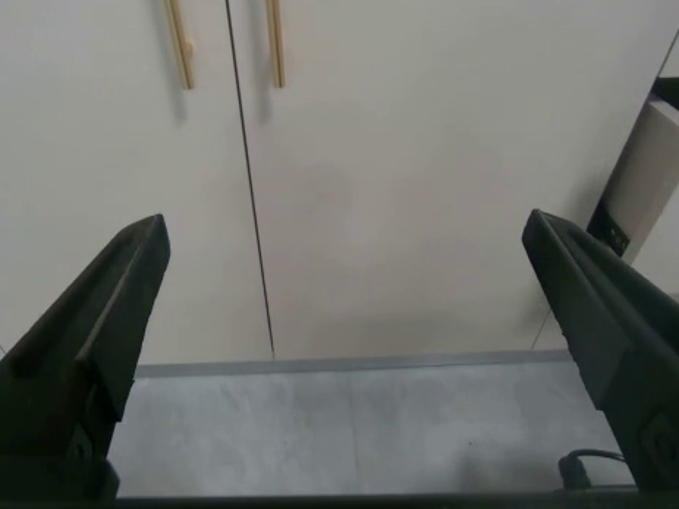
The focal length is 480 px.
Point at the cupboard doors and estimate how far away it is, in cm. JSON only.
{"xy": [402, 157], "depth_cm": 47.5}
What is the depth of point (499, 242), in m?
0.56
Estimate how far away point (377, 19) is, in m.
0.39
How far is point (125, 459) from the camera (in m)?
0.70
